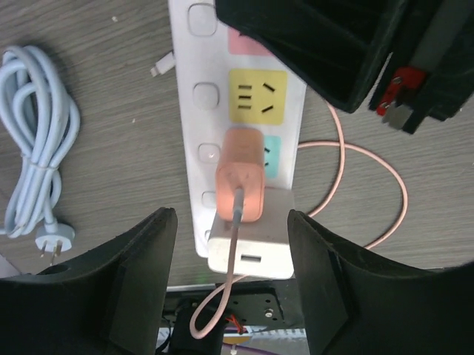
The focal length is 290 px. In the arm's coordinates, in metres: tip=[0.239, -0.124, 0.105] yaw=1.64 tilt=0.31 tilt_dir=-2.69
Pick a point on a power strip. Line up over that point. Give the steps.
Power strip: at (194, 97)
Where the gripper would land: (232, 209)
Offset right in the image: about -0.030 m
Offset up in the image: about 0.040 m
Image right, in the arm's axes = (cos(yaw), sin(yaw)) = (cos(1.64), sin(1.64)) = (-0.069, 0.998)
Image up, in the arm's axes = (-sin(yaw), cos(yaw)) = (-0.998, -0.069)
Move = offset right * image right + offset up * image up = -0.030 * (-0.069, 0.998) + 0.040 * (-0.998, -0.069) = (-0.038, -0.033) m
Goal = tip + move = (0.239, -0.124) + (-0.038, -0.033) = (0.201, -0.157) m
Distance to move = sqrt((-0.038)^2 + (-0.033)^2) = 0.050 m
Lined up before the move (within 0.02 m)? 0.050 >= 0.02, so no
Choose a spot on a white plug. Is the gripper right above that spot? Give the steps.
White plug: at (248, 239)
Where the gripper would land: (232, 209)
Offset right in the image: about 0.008 m
Offset up in the image: about -0.026 m
Image right, in the arm's axes = (cos(yaw), sin(yaw)) = (cos(1.64), sin(1.64)) = (-0.069, 0.998)
Image up, in the arm's axes = (-sin(yaw), cos(yaw)) = (-0.998, -0.069)
Move = offset right * image right + offset up * image up = 0.008 * (-0.069, 0.998) + (-0.026) * (-0.998, -0.069) = (0.025, 0.010) m
Goal = tip + move = (0.239, -0.124) + (0.025, 0.010) = (0.264, -0.114) m
Distance to move = sqrt(0.025^2 + 0.010^2) = 0.027 m
Lined up (within 0.02 m)? 0.027 >= 0.02, so no
